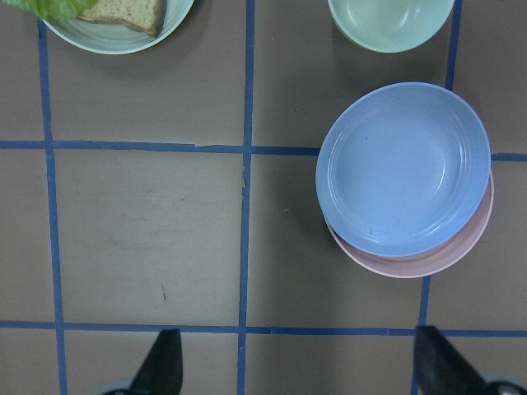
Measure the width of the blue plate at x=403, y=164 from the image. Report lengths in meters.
0.200 meters

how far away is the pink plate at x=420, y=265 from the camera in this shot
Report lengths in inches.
18.9 inches

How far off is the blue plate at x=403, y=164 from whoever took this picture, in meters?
0.475 meters

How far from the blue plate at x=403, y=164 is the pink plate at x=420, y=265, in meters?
0.129 meters

